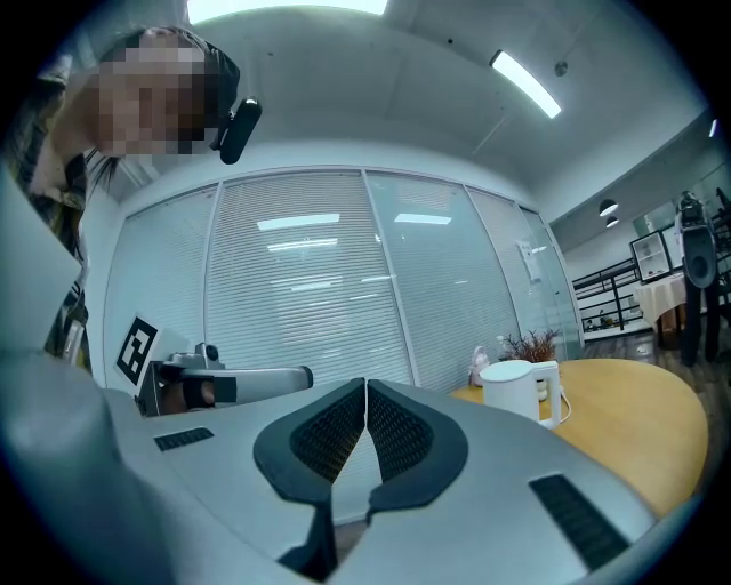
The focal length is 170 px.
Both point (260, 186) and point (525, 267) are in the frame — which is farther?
point (525, 267)

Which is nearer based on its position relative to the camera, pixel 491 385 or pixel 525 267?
pixel 491 385

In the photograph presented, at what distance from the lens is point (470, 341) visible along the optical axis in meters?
1.015

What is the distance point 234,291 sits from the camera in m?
0.756

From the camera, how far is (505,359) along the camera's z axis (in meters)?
0.700

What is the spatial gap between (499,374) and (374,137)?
79.33 inches

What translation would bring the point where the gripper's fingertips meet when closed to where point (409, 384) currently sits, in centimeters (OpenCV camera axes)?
(23.3, 43.2, 74.8)

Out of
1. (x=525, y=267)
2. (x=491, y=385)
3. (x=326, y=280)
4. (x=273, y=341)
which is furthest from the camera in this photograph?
(x=525, y=267)

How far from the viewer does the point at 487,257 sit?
4.133 ft

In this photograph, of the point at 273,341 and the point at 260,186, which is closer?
the point at 273,341

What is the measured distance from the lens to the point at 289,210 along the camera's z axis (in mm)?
944

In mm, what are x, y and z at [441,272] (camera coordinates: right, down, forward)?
(492, -145, 1092)

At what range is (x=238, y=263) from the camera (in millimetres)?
795

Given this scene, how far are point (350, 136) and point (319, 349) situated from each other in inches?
70.95

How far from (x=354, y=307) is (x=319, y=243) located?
1.355ft

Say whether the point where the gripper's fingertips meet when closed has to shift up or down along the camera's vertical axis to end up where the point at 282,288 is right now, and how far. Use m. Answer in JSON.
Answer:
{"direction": "up", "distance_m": 0.082}

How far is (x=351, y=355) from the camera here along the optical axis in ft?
2.705

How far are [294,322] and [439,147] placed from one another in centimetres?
234.9

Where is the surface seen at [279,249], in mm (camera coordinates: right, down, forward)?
(-482, -244, 870)

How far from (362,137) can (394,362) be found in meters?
1.908

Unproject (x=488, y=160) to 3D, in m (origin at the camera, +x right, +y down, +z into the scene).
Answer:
(1.829, -2.027, 1.905)

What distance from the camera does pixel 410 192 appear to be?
4.054ft

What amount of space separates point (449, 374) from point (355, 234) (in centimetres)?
100.8

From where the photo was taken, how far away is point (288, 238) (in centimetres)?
90.0

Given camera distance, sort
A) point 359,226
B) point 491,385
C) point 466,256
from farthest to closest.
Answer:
point 466,256 → point 359,226 → point 491,385

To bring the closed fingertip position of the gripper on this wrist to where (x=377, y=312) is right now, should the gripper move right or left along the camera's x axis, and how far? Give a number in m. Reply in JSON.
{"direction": "right", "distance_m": 0.061}

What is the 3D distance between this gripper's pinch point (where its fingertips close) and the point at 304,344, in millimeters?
762
